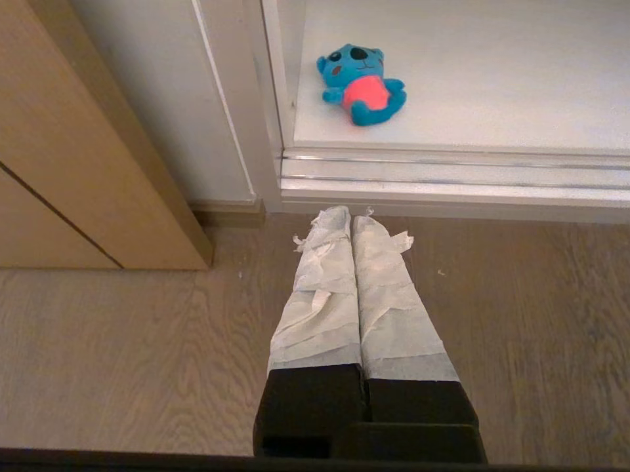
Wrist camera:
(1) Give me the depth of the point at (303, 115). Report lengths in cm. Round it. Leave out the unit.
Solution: 78
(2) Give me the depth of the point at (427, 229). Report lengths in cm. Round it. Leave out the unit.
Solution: 76
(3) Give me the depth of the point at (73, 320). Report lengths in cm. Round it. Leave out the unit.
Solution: 70
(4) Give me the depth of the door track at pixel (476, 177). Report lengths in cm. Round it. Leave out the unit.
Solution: 73
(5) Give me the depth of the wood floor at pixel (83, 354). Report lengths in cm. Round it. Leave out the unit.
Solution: 68
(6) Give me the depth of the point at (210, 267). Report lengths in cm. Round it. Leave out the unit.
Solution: 72
